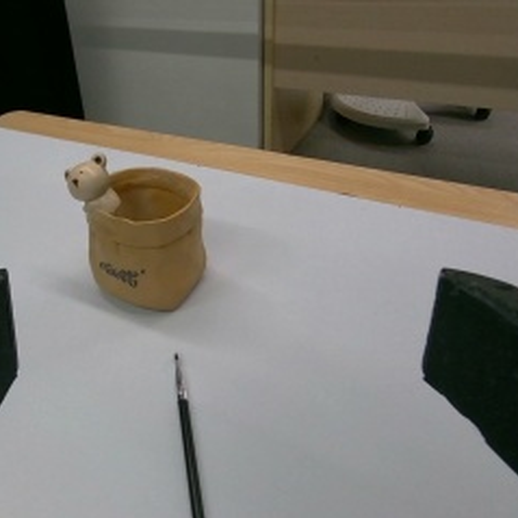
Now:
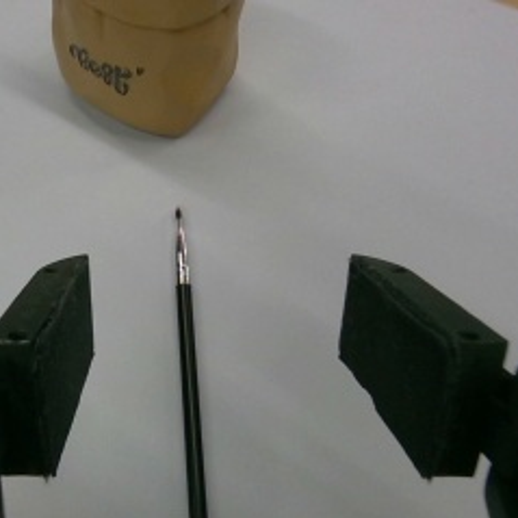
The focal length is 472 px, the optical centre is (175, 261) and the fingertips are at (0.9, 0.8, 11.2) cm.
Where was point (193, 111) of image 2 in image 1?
[180, 292]
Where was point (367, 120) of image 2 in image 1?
[305, 284]
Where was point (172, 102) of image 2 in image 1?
[165, 288]
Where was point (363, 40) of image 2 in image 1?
[296, 236]
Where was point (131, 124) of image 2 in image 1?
[141, 305]
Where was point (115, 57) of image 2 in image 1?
[128, 265]
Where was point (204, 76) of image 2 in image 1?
[184, 270]
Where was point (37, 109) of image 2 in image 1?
[78, 303]
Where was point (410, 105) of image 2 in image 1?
[335, 272]
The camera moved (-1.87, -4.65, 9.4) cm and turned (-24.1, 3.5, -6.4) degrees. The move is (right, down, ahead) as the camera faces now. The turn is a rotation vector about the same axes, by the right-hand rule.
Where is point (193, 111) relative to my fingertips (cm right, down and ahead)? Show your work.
Same point in image 1: (180, 292)
Lens distortion: small
Corrected for the turn = (180, 292) rotated by (24.1, -3.5, 6.4) degrees = (158, 85)
Parallax in x = 158 − 193 = -35 px
Pixels from centre = 158 − 175 = -17 px
Depth = (focal length × move right − pixels from centre × move ahead) ÷ parallax = (472 × (-1.87) − (-17) × 9.4) ÷ (-35) = (-882.64 − (-159.8)) ÷ (-35) = -722.84 ÷ (-35) = 20.7 cm
Right of the camera = (x − centre x) × depth ÷ focal length = (193 − 175) × 20.7 ÷ 472 = 0.8 cm
Down from the camera = (y − centre y) × depth ÷ focal length = (111 − 261) × 20.7 ÷ 472 = -6.6 cm
Offset = (right, down, depth) − fingertips = (0.8, -6.6, 20.7) − (0.9, 0.8, 11.2) = (-0.1, -7.4, 9.5) cm
Would closing now pinch that exact spot? no
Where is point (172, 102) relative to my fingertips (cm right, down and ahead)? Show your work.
Same point in image 1: (165, 288)
Lens distortion: small
Corrected for the turn = (165, 288) rotated by (24.1, -3.5, 6.4) degrees = (143, 78)
Parallax in x = 143 − 172 = -29 px
Pixels from centre = 143 − 175 = -32 px
Depth = (focal length × move right − pixels from centre × move ahead) ÷ parallax = (472 × (-1.87) − (-32) × 9.4) ÷ (-29) = (-882.64 − (-300.8)) ÷ (-29) = -581.84 ÷ (-29) = 20.1 cm
Right of the camera = (x − centre x) × depth ÷ focal length = (172 − 175) × 20.1 ÷ 472 = -0.1 cm
Down from the camera = (y − centre y) × depth ÷ focal length = (102 − 261) × 20.1 ÷ 472 = -6.8 cm
Offset = (right, down, depth) − fingertips = (-0.1, -6.8, 20.1) − (0.9, 0.8, 11.2) = (-1.0, -7.6, 8.9) cm
Would closing now pinch that exact spot? no
